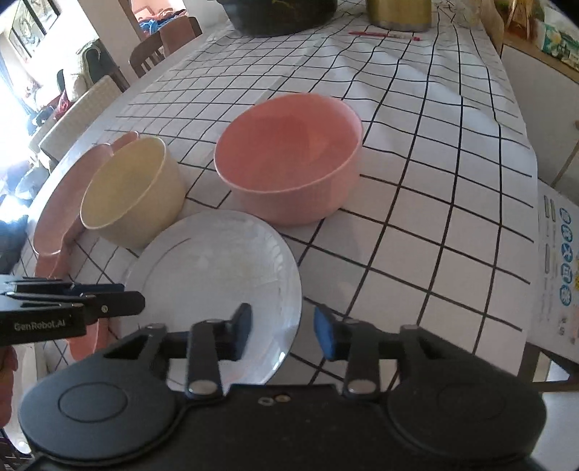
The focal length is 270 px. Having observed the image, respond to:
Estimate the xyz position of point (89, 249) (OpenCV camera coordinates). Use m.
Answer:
(-0.239, 0.004, 0.268)

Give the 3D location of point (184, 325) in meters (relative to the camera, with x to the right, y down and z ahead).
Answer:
(-0.077, 0.060, 0.191)

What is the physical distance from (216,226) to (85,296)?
119 mm

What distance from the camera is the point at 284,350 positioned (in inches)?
5.89

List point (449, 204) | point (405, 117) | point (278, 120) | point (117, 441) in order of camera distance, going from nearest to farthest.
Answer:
point (117, 441), point (449, 204), point (278, 120), point (405, 117)

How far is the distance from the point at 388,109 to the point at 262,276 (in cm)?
22.9

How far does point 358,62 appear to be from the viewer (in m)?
0.32

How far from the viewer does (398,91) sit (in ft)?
0.89

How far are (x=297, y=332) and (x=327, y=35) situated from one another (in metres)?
0.52

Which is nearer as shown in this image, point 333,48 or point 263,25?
point 333,48

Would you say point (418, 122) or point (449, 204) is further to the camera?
point (418, 122)

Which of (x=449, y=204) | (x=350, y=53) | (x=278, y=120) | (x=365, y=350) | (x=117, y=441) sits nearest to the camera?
(x=117, y=441)

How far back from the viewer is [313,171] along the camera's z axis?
234 millimetres

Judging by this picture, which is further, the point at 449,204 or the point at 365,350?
the point at 449,204

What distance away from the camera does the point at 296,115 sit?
0.721 feet

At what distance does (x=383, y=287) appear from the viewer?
6.93 inches

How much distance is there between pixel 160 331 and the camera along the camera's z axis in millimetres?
83

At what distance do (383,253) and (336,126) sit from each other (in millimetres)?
112

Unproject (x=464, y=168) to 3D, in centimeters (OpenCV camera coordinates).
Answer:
(16.7, -7.3, 20.1)

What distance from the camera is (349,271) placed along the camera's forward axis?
7.39 inches

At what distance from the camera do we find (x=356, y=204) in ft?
0.69

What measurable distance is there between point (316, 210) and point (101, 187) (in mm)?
234

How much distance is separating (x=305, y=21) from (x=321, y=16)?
0.04 metres
